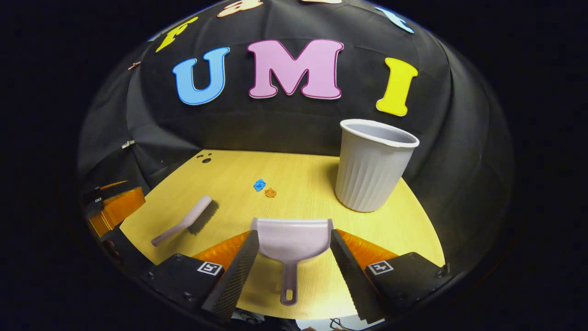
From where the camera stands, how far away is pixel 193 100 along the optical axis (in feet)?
1.557

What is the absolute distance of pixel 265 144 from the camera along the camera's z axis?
2.200 ft

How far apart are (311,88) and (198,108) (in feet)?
1.676

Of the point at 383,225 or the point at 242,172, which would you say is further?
the point at 242,172

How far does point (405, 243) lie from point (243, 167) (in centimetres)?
68.7

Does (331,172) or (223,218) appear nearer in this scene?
(223,218)

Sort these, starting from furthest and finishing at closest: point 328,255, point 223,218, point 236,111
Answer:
1. point 236,111
2. point 223,218
3. point 328,255

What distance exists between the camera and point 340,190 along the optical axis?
0.408 m

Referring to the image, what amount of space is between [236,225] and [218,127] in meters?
0.512

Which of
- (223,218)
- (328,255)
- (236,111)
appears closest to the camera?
(328,255)

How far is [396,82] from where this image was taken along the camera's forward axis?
342mm

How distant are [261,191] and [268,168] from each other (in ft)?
0.479

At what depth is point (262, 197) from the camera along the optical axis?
1.574 ft

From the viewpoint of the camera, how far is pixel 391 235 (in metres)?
0.304

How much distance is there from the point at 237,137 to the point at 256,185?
0.306 meters

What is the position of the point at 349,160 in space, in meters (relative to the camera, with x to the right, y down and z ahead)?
(0.123, -0.023, 0.312)

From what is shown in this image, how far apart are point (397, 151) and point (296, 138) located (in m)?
0.464

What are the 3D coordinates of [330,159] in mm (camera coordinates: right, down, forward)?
(168, -53, 683)

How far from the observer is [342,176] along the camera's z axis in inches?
14.48

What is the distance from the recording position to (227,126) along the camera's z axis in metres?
0.603

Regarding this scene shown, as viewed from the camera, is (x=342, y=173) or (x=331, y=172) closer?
(x=342, y=173)

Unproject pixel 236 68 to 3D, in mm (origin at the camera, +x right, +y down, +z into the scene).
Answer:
(-214, -420, 389)

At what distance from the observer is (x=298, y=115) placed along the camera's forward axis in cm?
54.4
